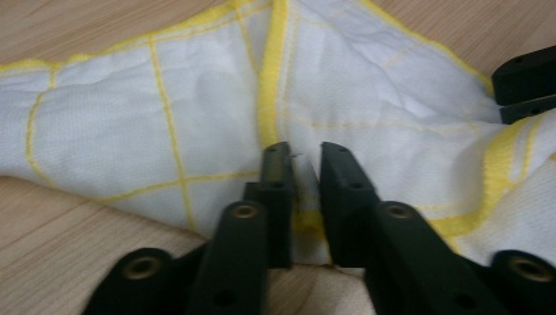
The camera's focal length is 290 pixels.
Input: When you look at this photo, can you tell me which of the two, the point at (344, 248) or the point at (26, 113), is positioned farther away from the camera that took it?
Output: point at (26, 113)
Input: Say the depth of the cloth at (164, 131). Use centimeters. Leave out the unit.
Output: 11
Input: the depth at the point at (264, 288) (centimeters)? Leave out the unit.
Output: 5
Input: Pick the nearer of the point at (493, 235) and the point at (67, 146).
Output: point at (493, 235)
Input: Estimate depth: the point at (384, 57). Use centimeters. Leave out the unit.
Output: 15
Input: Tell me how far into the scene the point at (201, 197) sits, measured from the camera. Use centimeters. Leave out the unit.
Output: 10
